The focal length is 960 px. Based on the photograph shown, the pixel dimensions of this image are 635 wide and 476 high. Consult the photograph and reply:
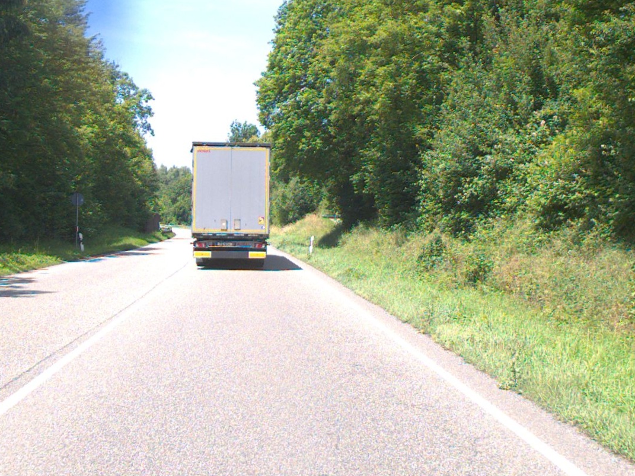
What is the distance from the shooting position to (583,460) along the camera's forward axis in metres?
6.58

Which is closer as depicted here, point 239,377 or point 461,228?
point 239,377

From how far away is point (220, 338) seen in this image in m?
12.9

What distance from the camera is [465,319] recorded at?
14.4 metres

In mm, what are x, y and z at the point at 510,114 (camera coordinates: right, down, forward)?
(5585, -3417, 27978)

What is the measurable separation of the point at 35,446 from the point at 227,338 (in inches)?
254

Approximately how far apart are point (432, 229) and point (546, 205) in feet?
43.0

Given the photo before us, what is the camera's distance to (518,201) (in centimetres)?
2641

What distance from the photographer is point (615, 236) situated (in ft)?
65.5

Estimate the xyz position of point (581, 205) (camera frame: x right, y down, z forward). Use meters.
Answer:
(5.91, -0.69, 21.80)

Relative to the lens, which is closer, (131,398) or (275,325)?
(131,398)

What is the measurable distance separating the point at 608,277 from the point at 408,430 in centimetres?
1072

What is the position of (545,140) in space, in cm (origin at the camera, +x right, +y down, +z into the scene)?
(635, -260, 2697)

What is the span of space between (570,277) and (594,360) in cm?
866

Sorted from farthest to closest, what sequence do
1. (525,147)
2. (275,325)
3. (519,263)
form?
(525,147) > (519,263) > (275,325)

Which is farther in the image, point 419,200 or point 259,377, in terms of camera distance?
point 419,200

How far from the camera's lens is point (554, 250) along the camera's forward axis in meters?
21.8

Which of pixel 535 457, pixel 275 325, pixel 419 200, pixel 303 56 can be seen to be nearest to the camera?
pixel 535 457

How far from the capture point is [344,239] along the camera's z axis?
54837 mm

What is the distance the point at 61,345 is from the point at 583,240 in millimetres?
11957

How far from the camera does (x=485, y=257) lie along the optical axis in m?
24.3

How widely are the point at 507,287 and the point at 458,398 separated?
44.6ft

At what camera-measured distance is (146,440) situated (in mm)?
6749
